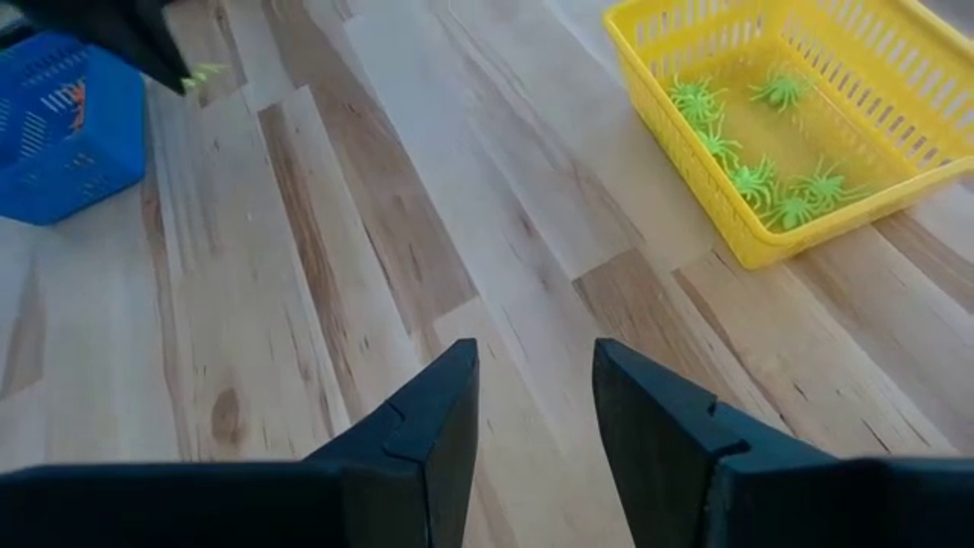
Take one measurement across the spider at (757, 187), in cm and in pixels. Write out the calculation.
Physical size ~ 2.1 cm
Edges: (751, 168), (764, 206)
Size in the image = sqrt((764 - 751)**2 + (206 - 168)**2) = 40 px
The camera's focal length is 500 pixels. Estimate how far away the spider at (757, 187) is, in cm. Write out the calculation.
Depth = focal length * physical size / size in the image = 500 * 2.1 / 40 = 26.2 cm
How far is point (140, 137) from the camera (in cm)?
38.3
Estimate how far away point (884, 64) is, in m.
0.226
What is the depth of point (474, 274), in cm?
26.9
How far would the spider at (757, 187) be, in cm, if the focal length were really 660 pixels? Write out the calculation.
Depth = focal length * physical size / size in the image = 660 * 2.1 / 40 = 34.6 cm
